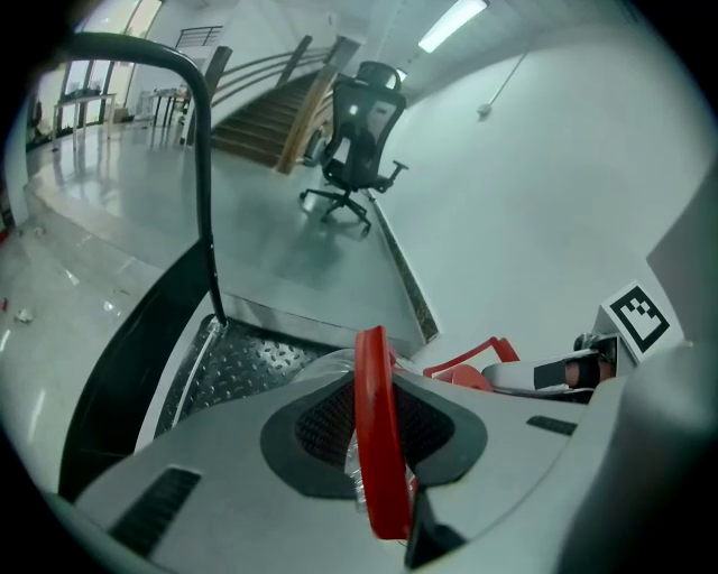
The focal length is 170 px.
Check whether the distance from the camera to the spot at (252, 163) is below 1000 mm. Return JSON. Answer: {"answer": false}
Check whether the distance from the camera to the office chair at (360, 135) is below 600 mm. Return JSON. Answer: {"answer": false}
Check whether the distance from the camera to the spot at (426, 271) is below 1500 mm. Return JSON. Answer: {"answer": true}
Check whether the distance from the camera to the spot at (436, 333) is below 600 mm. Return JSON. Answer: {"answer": false}
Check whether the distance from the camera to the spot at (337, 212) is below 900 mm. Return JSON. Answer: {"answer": false}
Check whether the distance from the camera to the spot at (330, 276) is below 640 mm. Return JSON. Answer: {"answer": false}
